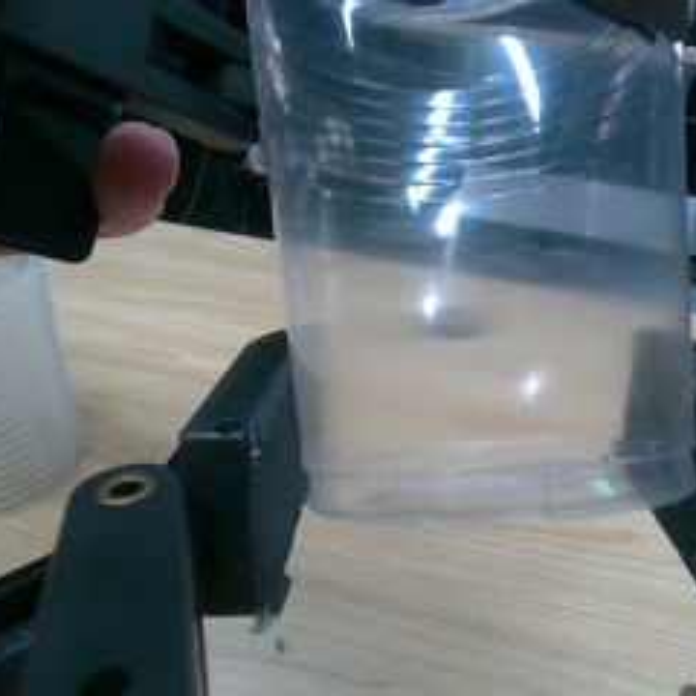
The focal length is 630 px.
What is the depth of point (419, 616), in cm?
22.6
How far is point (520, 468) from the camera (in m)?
0.076
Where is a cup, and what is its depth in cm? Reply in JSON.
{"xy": [474, 120], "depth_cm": 7.3}
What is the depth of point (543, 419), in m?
0.076
